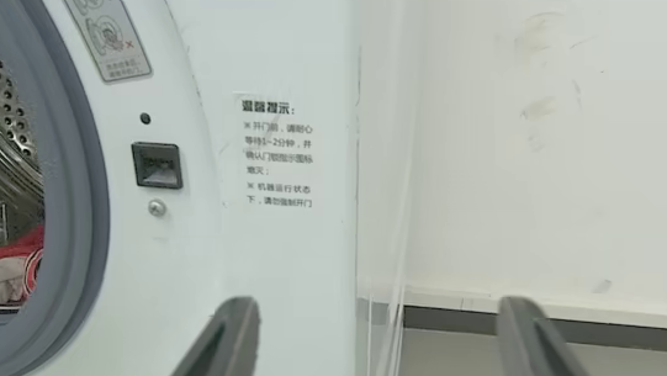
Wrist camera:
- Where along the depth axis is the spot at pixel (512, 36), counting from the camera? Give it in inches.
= 32.1
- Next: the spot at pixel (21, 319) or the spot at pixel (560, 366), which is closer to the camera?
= spot at pixel (560, 366)
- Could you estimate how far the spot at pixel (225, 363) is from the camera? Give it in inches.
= 3.6
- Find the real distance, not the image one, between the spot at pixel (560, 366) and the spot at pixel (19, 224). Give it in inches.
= 29.7
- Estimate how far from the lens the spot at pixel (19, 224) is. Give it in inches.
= 28.7
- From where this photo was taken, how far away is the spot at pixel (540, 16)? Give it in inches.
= 31.5
